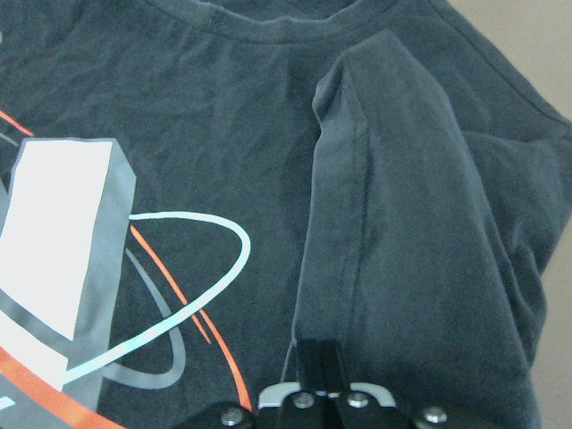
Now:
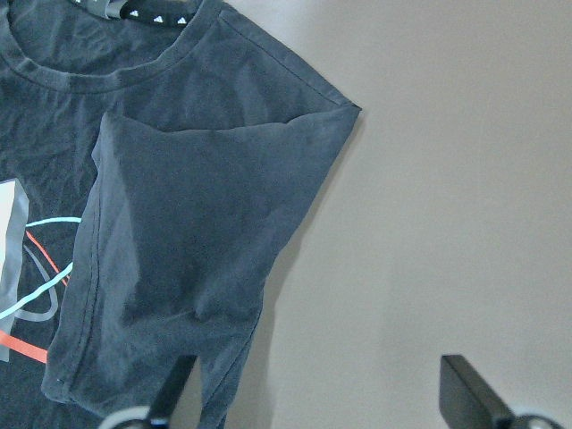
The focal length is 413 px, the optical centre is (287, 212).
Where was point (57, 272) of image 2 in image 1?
[184, 302]
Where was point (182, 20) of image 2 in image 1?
out of view
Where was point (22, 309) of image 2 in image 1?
[119, 364]
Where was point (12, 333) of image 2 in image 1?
[100, 409]
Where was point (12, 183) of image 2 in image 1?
[108, 145]
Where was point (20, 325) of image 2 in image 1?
[115, 394]
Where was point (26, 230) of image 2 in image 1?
[131, 224]
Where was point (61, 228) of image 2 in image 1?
[192, 230]
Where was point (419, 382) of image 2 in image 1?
out of view
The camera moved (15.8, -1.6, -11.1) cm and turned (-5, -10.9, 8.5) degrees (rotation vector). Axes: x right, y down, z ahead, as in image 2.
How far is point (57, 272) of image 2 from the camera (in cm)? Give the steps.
Same point in image 1: (184, 302)
Lens distortion: small
Without the rotation = (184, 302) rotated by (5, 10.9, -8.5) degrees = (276, 271)
Disparity in x = 276 - 57 = 219 px
Pixels from centre = 276 - 287 = -11 px
Depth = (focal length * move right - pixels from centre * move ahead) / disparity = (413 * 15.8 - (-11) * (-11.1)) / 219 = (6525.4 - 122.1) / 219 = 6403.3 / 219 = 29.2 cm
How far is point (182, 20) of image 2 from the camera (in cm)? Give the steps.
Same point in image 1: out of view, so can't triangulate
Depth ≈ 35.0 cm
